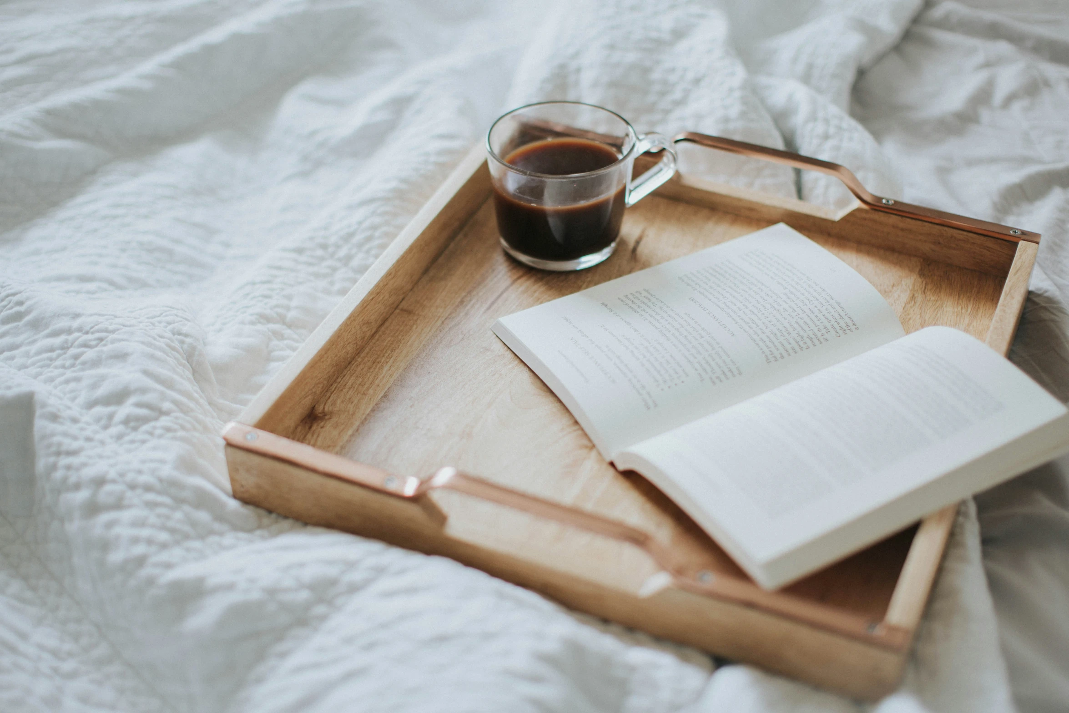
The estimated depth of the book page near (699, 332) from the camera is 60.1 cm.
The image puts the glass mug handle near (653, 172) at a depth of 68.5 cm.
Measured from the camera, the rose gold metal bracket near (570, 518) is 48.5 cm away.
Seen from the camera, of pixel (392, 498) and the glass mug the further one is the glass mug.
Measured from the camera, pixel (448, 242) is 69.5 cm away.
